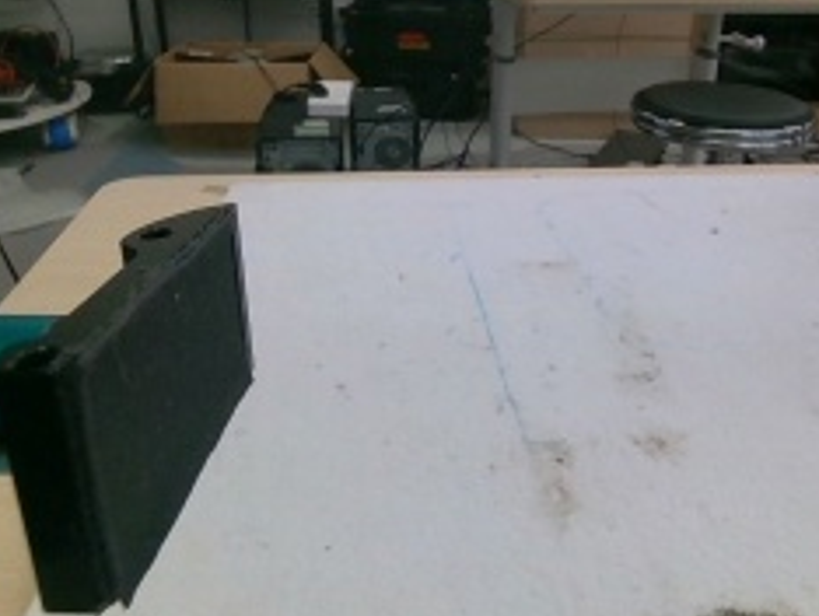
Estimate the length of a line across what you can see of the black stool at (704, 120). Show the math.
Real size ≈ 29.4 cm
Edges: (635, 120), (813, 120)
Size in the image = 813 - 635 = 178 px
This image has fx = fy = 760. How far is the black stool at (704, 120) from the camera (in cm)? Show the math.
Distance from the camera = focal length · real size / size in the image = 760 · 29.4 / 178 = 125.5 cm
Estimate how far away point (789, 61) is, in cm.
282.3
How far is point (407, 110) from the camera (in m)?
1.809
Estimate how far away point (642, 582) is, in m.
0.202
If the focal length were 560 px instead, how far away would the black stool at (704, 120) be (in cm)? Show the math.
Distance from the camera = focal length · real size / size in the image = 560 · 29.4 / 178 = 92.5 cm
